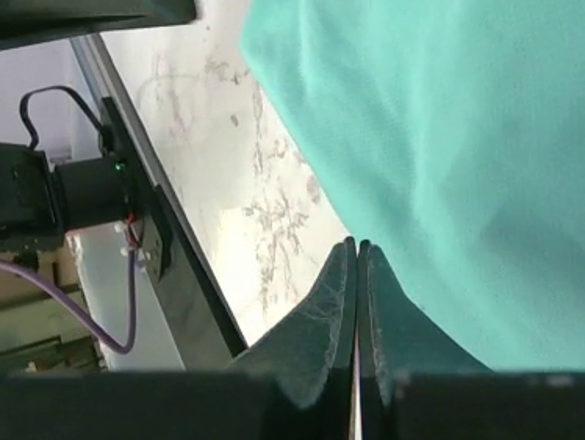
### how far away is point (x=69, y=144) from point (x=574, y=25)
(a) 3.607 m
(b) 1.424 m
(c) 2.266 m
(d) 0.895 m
d

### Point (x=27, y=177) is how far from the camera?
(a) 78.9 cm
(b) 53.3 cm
b

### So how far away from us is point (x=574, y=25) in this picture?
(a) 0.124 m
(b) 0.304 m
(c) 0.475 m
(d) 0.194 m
a

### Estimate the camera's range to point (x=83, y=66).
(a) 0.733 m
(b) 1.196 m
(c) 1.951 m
a

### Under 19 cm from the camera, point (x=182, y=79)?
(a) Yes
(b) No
b

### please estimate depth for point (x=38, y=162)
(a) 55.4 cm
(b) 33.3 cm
a

